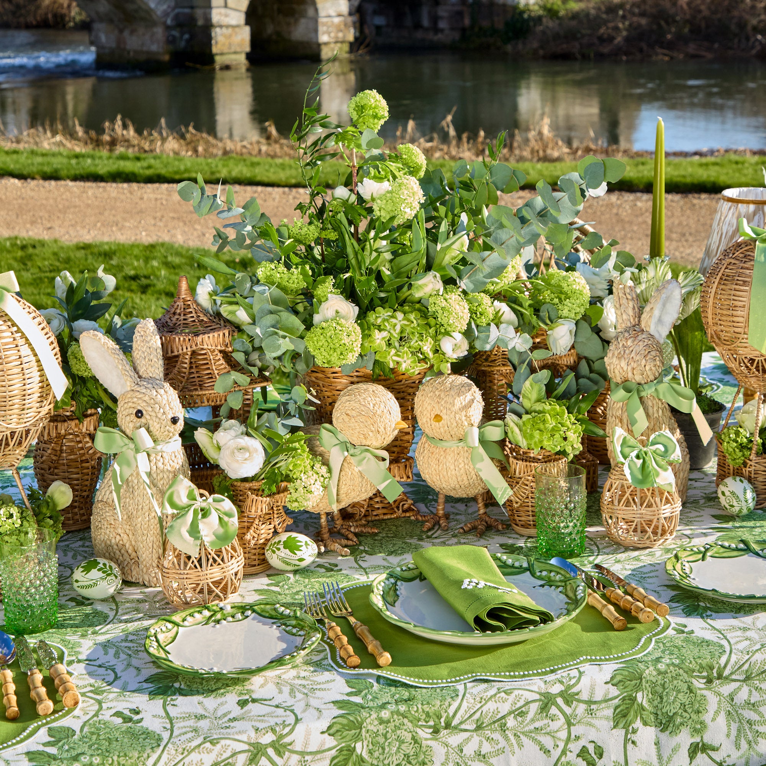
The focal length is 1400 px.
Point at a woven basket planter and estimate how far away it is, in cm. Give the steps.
Pixel: (70, 462)
Edge pixels: (64, 410), (76, 527)
Size in pixels = sqrt((76 - 64)**2 + (527 - 410)**2) = 118 px
Real size ~ 18.9 cm
Distance = focal length * real size / size in pixels = 1400 * 18.9 / 118 = 224.2 cm
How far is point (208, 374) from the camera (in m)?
2.125
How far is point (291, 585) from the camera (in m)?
2.018
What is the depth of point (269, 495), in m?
2.063
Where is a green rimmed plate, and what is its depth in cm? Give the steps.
Pixel: (449, 626)
Edge pixels: (374, 606), (586, 594)
Size in pixels = sqrt((586 - 374)**2 + (606 - 594)**2) = 212 px
Real size ~ 28.4 cm
Distance = focal length * real size / size in pixels = 1400 * 28.4 / 212 = 187.5 cm
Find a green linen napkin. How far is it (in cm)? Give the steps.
Pixel: (476, 588)
Edge pixels: (415, 551), (533, 625)
Size in pixels = sqrt((533 - 415)**2 + (625 - 551)**2) = 139 px
Real size ~ 18.2 cm
Distance = focal length * real size / size in pixels = 1400 * 18.2 / 139 = 183.3 cm
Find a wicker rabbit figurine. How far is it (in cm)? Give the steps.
Pixel: (162, 455)
Edge pixels: (135, 581), (144, 319)
Size in pixels = sqrt((144 - 135)**2 + (581 - 319)**2) = 262 px
Real size ~ 37.2 cm
Distance = focal length * real size / size in pixels = 1400 * 37.2 / 262 = 198.8 cm
